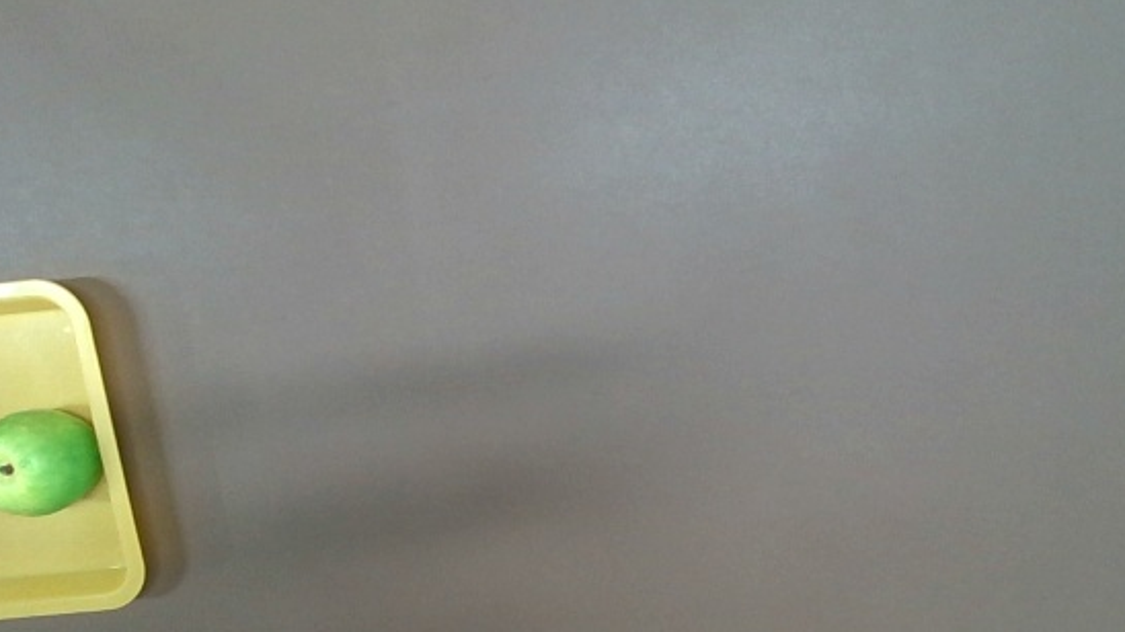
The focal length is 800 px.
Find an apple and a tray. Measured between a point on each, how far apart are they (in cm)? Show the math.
Apple: at (35, 464), depth ≈ 56.2 cm
Tray: at (25, 591), depth ≈ 64.3 cm
Difference across the image ≈ 12.9 cm
Depth difference = 64.3 − 56.2 = 8.1 cm
Distance = √(difference across the image² + depth difference²) = √(12.9² + 8.1²) = 15.2 cm
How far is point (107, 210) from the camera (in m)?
0.594
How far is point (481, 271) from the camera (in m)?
0.593
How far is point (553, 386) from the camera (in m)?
0.609
